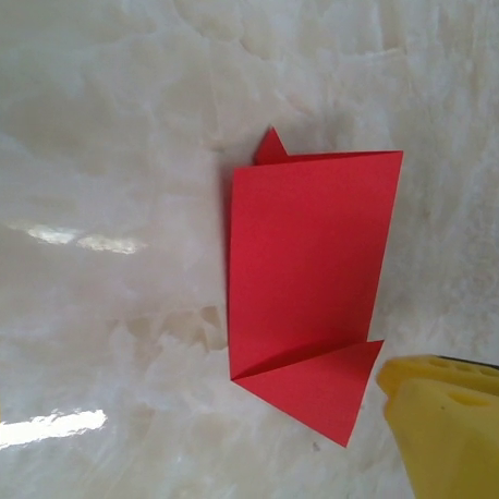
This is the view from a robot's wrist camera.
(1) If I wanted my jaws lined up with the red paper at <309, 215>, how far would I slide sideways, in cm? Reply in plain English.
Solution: The off-center distance of the red paper at <309, 215> from the gripper centerline is 4.8 cm to the right.
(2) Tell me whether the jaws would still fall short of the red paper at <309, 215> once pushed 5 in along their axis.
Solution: No.
